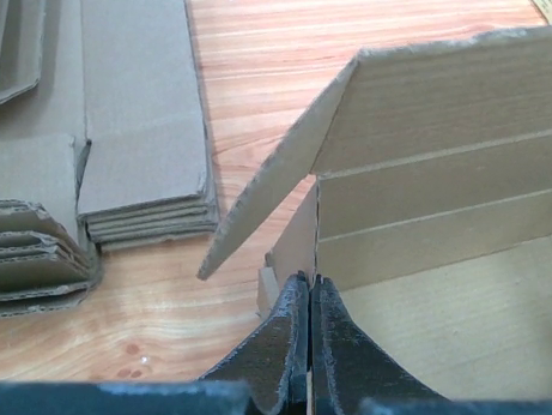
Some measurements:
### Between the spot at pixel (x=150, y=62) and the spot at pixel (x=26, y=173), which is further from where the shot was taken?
The spot at pixel (x=150, y=62) is the farther one.

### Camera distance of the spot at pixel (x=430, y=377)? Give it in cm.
The camera is 24.0 cm from the spot at pixel (x=430, y=377).

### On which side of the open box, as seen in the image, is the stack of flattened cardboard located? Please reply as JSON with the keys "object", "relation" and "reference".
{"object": "stack of flattened cardboard", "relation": "to the left of", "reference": "open box"}

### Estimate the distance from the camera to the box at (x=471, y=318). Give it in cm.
Approximately 25.5 cm.

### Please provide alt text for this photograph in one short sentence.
A dark gripper is positioned at the edge of an open cardboard box, with folded cardboard lying nearby.

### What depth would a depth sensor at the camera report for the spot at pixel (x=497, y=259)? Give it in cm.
27.0 cm.

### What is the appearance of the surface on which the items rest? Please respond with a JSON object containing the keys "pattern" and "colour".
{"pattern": "wood grain", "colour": "light reddish-brown"}

